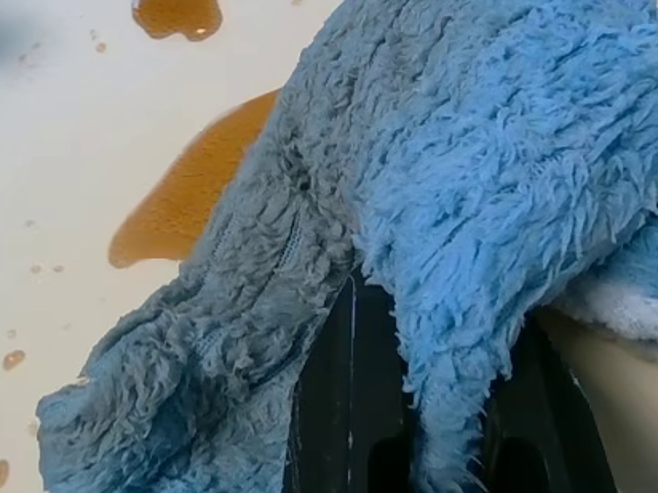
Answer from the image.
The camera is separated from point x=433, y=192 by 0.088 metres.
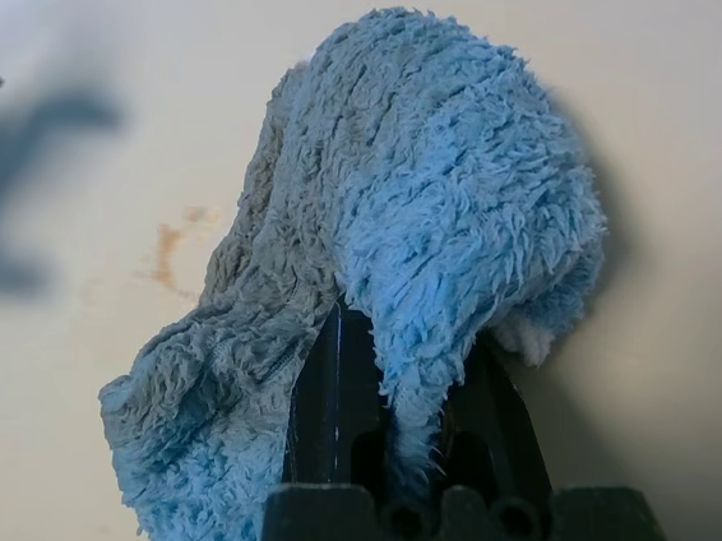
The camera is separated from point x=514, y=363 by 0.125 metres.
